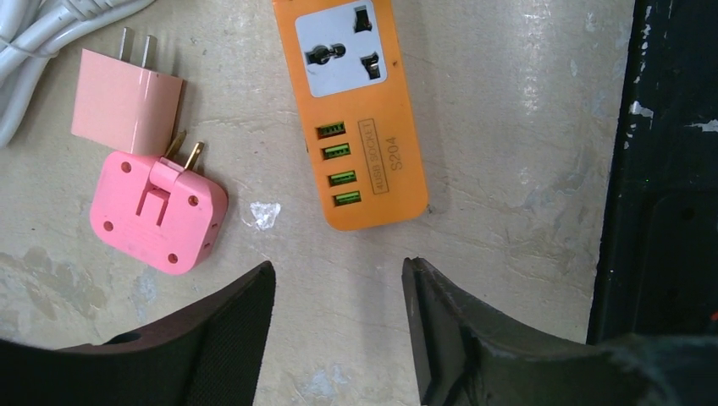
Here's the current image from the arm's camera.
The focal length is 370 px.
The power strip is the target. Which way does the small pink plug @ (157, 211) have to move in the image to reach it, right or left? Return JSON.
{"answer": "right"}
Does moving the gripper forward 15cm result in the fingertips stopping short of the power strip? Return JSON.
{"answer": false}
